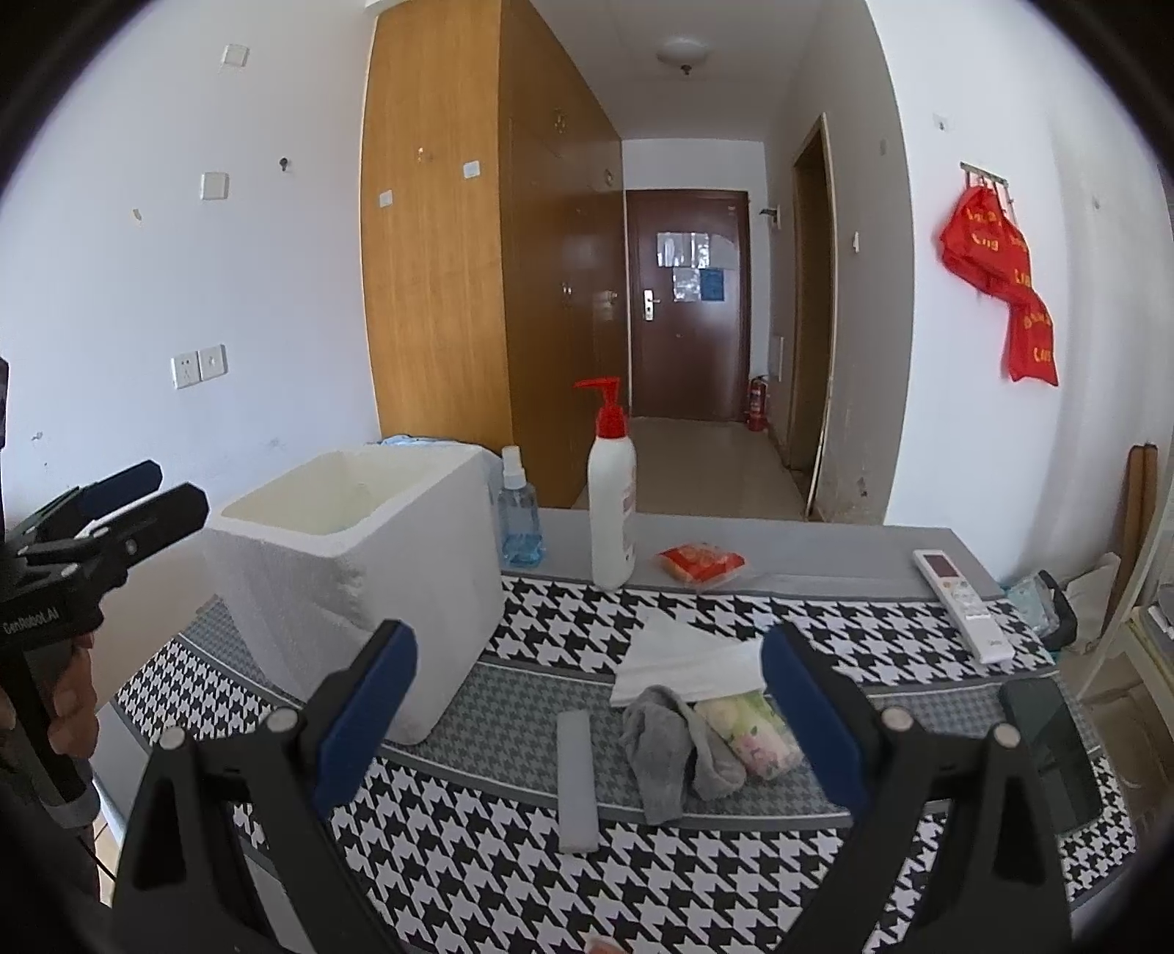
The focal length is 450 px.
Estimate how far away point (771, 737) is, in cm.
22.8
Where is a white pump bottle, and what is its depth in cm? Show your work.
Pixel: (610, 505)
Edge pixels: (586, 485), (636, 481)
Size in the image = sqrt((636 - 586)**2 + (485 - 481)**2) = 50 px
True size ~ 4.6 cm
Distance from the camera = focal length * true size / size in the image = 450 * 4.6 / 50 = 41.4 cm
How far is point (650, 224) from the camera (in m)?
3.207
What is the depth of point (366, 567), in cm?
21.3
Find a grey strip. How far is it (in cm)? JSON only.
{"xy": [574, 777], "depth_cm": 24.1}
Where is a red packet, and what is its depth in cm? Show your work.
Pixel: (701, 560)
Edge pixels: (661, 565), (744, 565)
Size in the image = 744 - 661 = 83 px
True size ~ 8.5 cm
Distance from the camera = focal length * true size / size in the image = 450 * 8.5 / 83 = 46.1 cm
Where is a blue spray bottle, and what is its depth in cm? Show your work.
Pixel: (520, 521)
Edge pixels: (516, 445), (523, 569)
Size in the image = sqrt((523 - 516)**2 + (569 - 445)**2) = 124 px
True size ~ 13.5 cm
Distance from the camera = focal length * true size / size in the image = 450 * 13.5 / 124 = 49.0 cm
